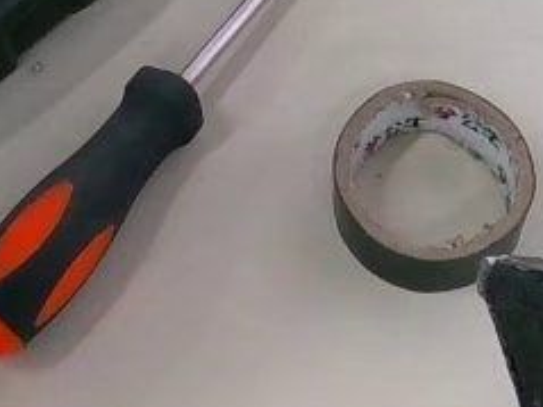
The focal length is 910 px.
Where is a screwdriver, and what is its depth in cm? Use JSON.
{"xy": [51, 246], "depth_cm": 22.5}
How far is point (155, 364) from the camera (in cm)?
23.4
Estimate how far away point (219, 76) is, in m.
0.273
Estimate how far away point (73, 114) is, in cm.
27.3
